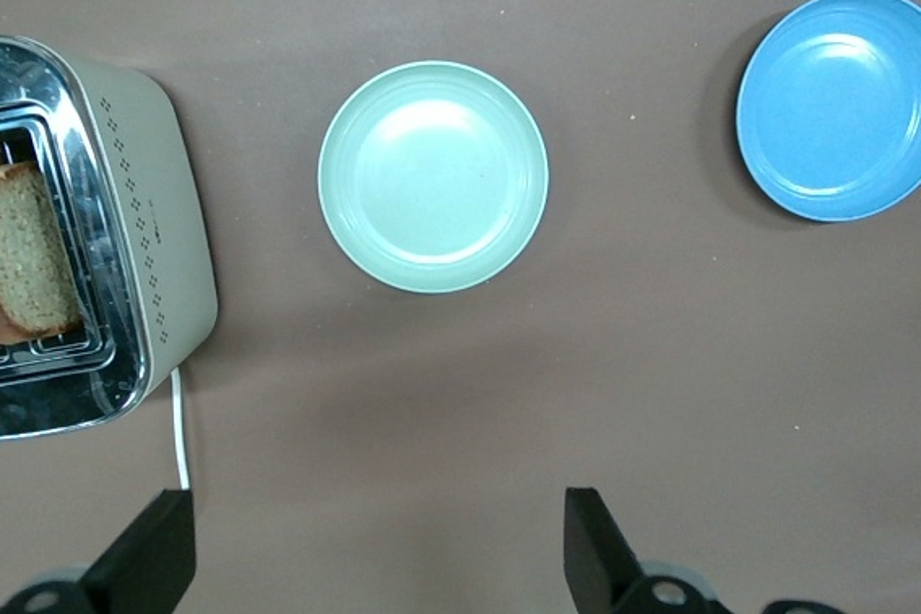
Input: teleop here, will the mint-green plate at pixel <432, 163> fit between the pads at 100 millimeters open? Write 1 for yes and 0 for no.
Output: 0
Input: Tell me the distance between the mint-green plate at pixel <432, 163> and the blue plate at pixel <835, 135>.
Output: 363 millimeters or so.
Input: Depth reading at the blue plate at pixel <835, 135>?
Output: About 560 millimeters from the camera.
